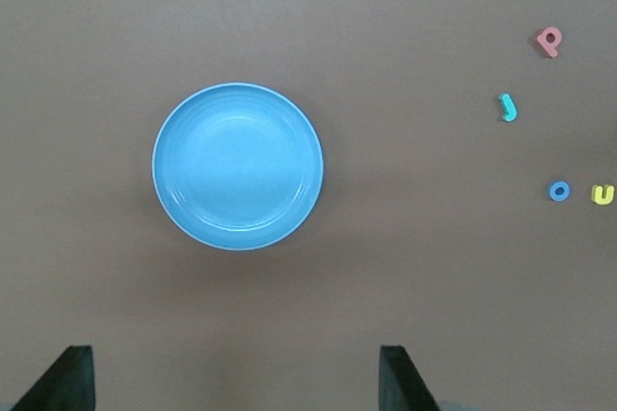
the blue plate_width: 7.7 inches
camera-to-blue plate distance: 22.7 inches
